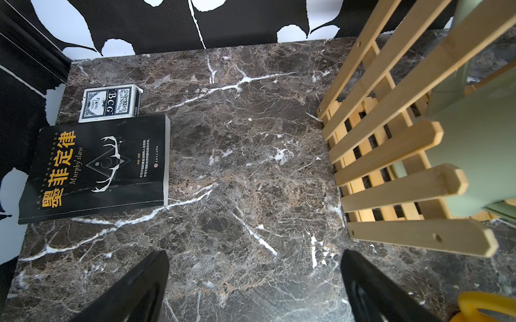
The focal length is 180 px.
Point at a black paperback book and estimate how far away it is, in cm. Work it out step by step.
Pixel: (99, 170)
Edges: (88, 122), (98, 213)
Apparent size = sqrt((98 - 88)^2 + (213 - 122)^2) = 92 px
True size: about 14.8 cm
Distance from the camera = focal length * true size / apparent size = 180 * 14.8 / 92 = 29.0 cm
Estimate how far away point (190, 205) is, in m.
0.282
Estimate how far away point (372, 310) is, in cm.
7.9
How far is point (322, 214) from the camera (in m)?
0.278
